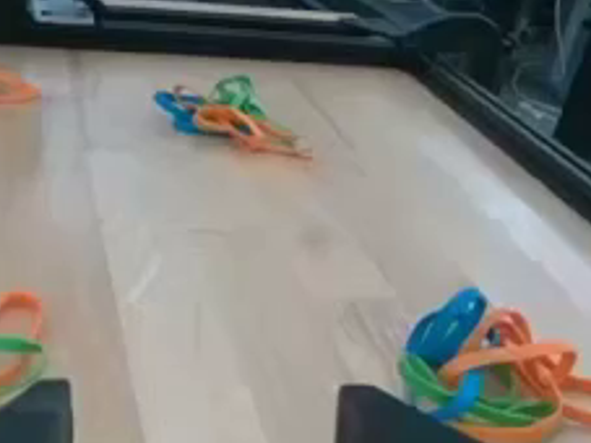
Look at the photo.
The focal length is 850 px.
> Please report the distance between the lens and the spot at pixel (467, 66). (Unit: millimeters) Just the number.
808
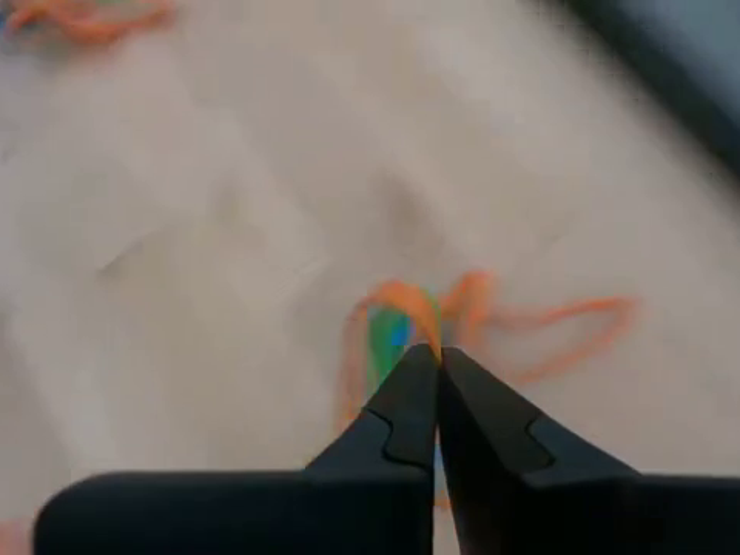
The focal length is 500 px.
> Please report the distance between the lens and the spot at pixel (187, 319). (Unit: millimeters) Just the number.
223
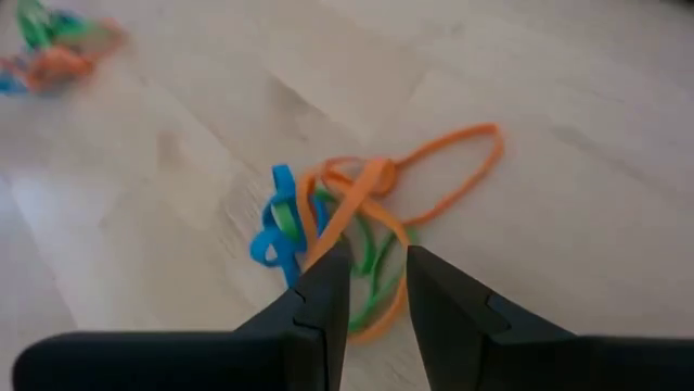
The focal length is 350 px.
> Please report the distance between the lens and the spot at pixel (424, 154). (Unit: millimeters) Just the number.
151
